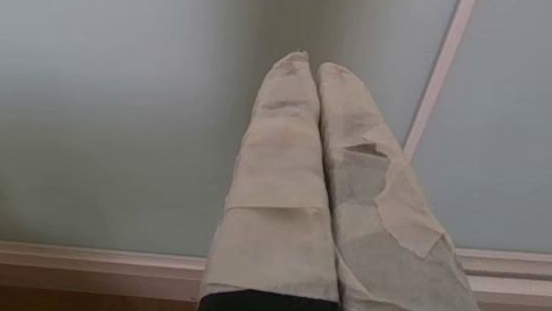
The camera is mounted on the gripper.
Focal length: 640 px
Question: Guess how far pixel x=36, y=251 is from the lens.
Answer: 81.8 centimeters

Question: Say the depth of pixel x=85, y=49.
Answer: 53.2 centimeters

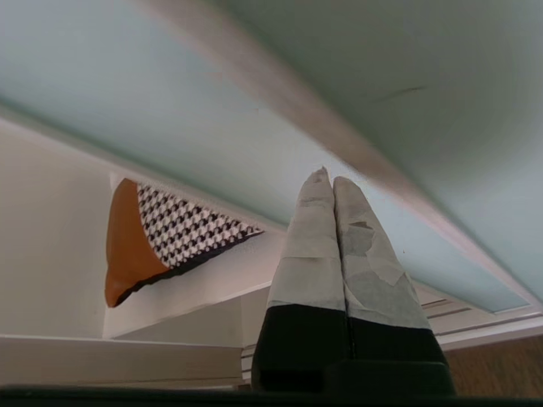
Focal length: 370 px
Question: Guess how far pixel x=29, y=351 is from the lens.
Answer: 76.2 centimeters

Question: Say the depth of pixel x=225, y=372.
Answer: 111.6 centimeters

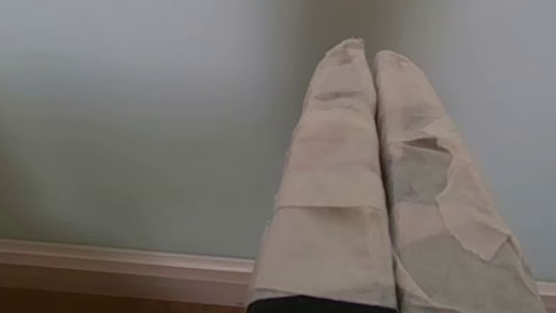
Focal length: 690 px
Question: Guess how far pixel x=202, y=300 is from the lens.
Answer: 87.5 centimeters

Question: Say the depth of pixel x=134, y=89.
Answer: 59.7 centimeters

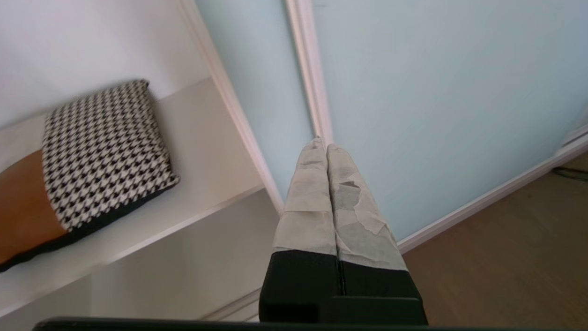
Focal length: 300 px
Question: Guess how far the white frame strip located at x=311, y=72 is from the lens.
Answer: 38.7 centimeters

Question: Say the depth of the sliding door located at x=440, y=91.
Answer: 53.6 centimeters

